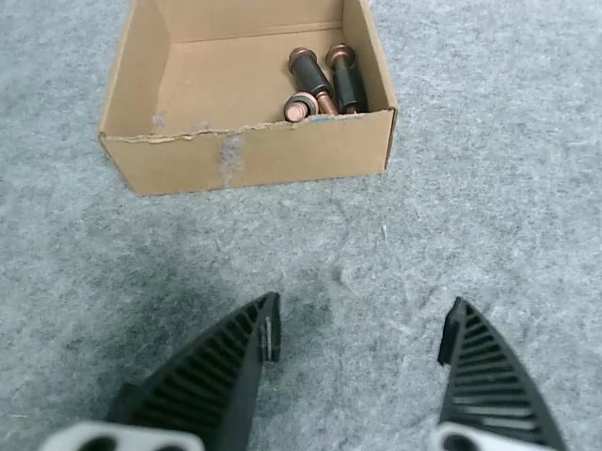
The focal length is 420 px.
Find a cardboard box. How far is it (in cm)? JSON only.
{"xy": [201, 85], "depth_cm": 30.2}
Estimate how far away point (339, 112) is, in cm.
27.4
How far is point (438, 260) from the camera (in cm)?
22.0
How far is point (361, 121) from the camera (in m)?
0.214
